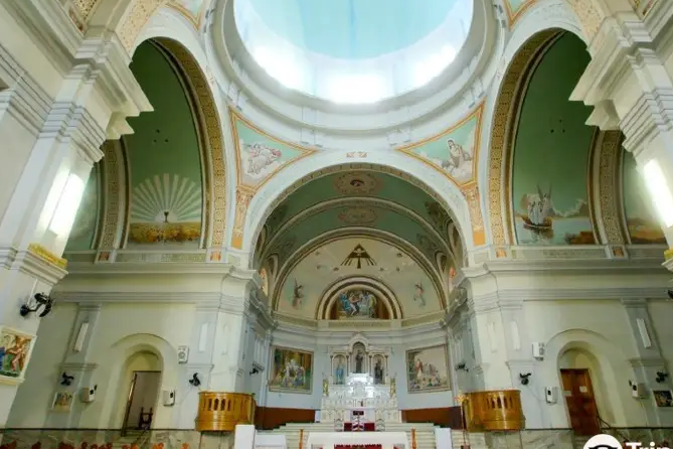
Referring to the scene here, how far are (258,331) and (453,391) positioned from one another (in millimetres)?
7830

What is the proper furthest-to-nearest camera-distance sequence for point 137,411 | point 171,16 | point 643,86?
point 137,411
point 171,16
point 643,86

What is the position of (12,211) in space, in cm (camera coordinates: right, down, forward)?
(-316, -14, 448)

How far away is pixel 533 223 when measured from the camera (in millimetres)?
12049

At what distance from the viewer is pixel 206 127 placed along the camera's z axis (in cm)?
1194

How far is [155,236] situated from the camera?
1264 cm

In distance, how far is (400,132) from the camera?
13.9 meters

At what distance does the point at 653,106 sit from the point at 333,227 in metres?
14.8

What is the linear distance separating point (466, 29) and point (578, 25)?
7.85 m

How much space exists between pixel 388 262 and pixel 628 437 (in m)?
12.1

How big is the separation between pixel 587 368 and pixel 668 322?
2218mm

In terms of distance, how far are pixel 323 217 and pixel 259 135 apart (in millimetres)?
5568

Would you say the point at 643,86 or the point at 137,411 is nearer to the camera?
the point at 643,86

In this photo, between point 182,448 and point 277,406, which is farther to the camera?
point 277,406

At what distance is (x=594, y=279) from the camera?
11193 millimetres

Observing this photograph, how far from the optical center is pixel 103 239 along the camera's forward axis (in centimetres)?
1249

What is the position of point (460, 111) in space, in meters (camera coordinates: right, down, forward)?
(3.68, -3.37, 12.78)

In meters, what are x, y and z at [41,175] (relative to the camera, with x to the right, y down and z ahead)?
(-3.05, -0.52, 4.72)

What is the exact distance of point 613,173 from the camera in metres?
11.7

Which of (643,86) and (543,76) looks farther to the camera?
(543,76)

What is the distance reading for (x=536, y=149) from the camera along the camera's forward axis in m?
11.7

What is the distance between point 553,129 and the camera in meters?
11.3

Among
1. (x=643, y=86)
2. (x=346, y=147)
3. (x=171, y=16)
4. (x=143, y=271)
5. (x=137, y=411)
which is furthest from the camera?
(x=137, y=411)
